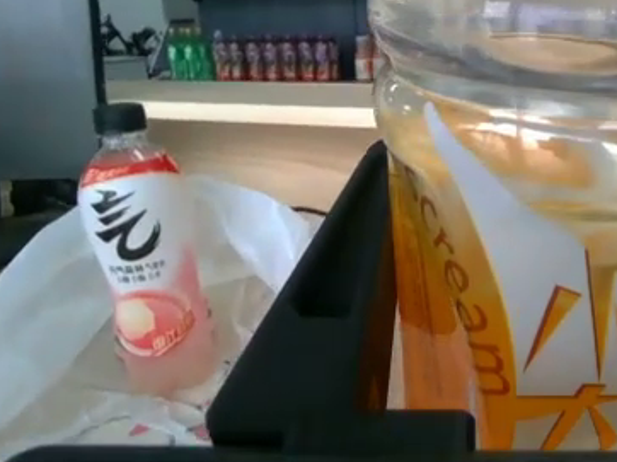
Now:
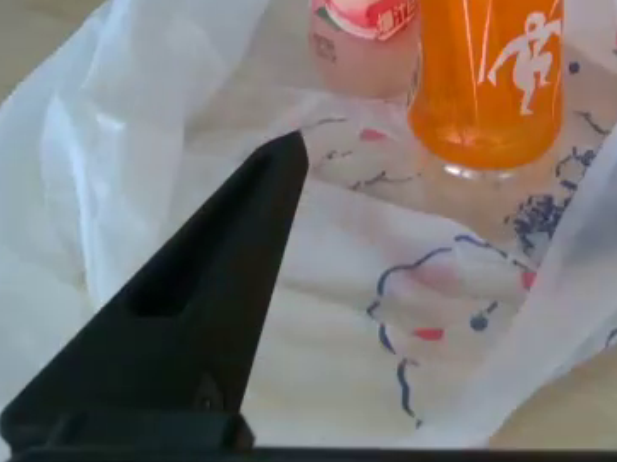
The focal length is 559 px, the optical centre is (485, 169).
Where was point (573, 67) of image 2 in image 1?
hidden
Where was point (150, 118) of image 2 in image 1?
out of view
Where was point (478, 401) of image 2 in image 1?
out of view
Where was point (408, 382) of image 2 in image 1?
out of view
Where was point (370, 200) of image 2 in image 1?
out of view
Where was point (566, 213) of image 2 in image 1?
out of view
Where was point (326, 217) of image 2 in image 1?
out of view
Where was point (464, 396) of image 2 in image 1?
out of view
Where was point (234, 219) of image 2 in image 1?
on the gripper
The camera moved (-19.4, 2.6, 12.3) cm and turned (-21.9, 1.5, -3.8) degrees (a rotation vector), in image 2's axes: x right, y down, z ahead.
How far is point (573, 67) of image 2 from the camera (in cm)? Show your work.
Same point in image 1: hidden, so can't triangulate
Depth by eye ~ 32.1 cm
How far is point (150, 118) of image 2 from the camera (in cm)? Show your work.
Same point in image 1: out of view, so can't triangulate
Depth by eye ~ 20.6 cm
